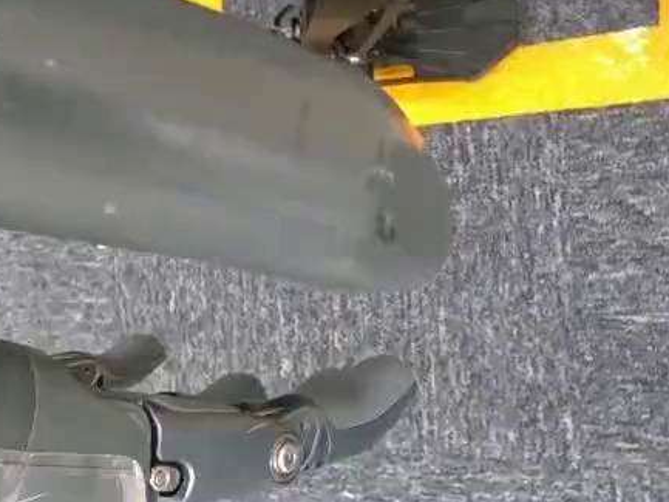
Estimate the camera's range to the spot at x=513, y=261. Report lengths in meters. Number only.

0.605

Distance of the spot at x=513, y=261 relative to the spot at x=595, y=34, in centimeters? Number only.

19.9

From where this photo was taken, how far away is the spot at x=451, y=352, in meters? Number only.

0.626

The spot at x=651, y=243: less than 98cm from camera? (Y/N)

Y

